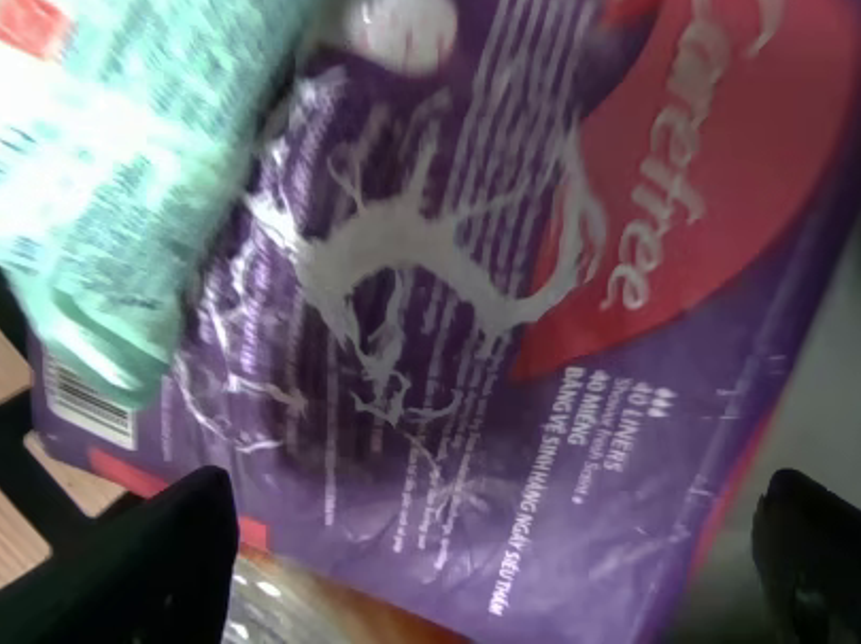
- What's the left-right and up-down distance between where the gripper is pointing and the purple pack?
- Right by 1.3 cm, then up by 5.2 cm.
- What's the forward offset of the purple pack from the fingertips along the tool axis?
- 0.9 cm.
